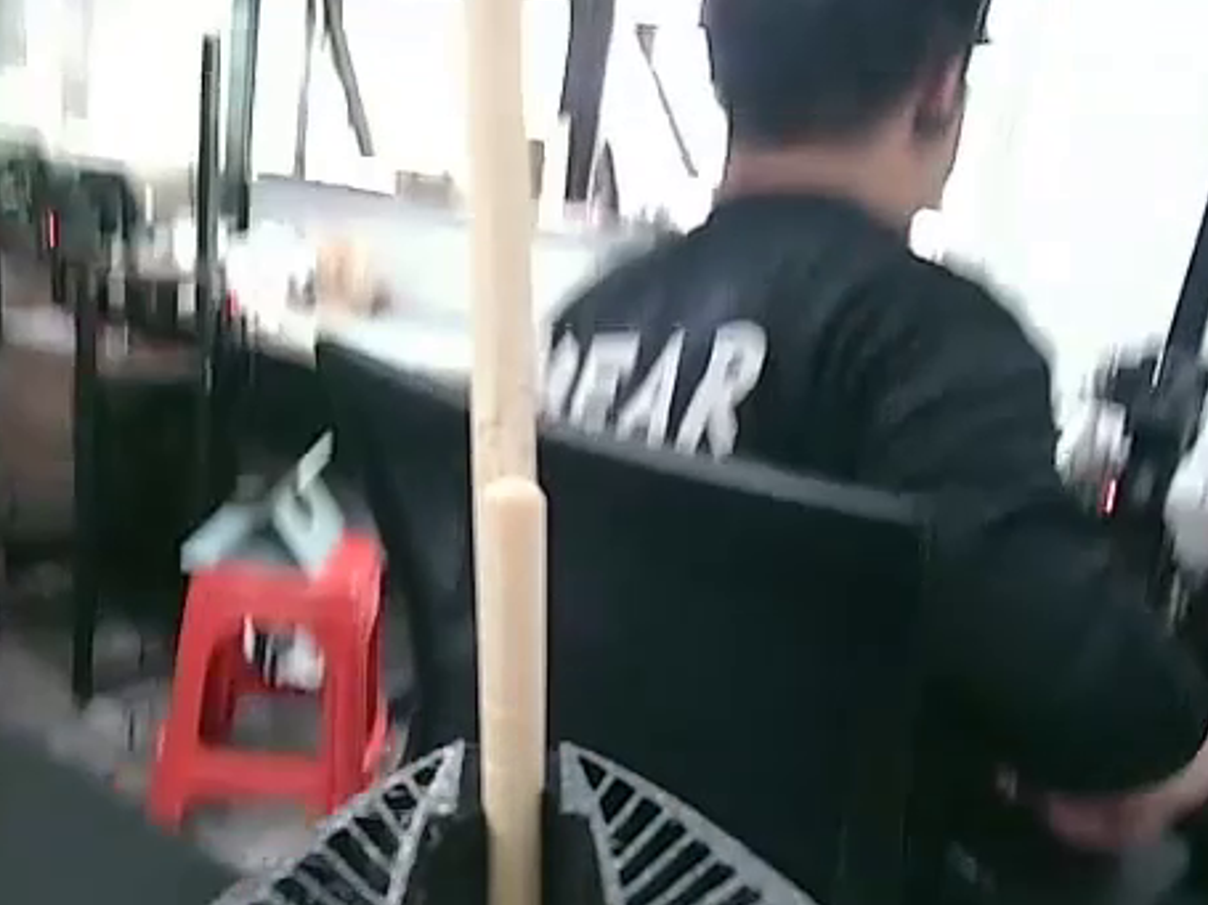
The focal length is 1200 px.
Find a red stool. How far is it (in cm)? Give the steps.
Location: (333, 606)
Endpoints: (174, 683), (378, 676)
Apparent size = √((378 − 174)² + (683 − 676)²) = 204 px
Real size ≈ 25.0 cm
Depth = focal length × real size / apparent size = 1200 × 25.0 / 204 = 147.1 cm
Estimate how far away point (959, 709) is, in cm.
60.2
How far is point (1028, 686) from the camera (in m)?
0.57
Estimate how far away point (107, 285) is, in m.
1.60
